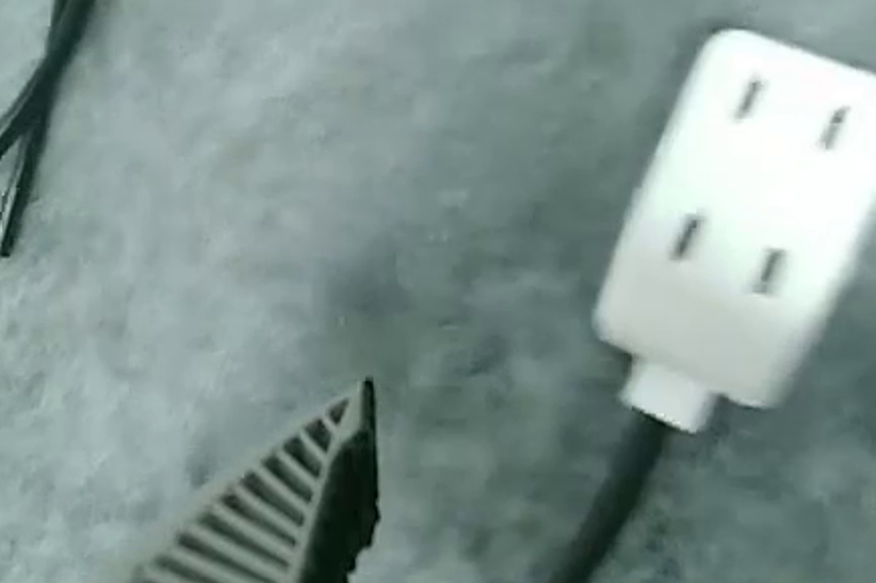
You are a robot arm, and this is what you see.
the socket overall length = 5.7 cm
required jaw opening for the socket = 3.1 cm
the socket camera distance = 12.9 cm
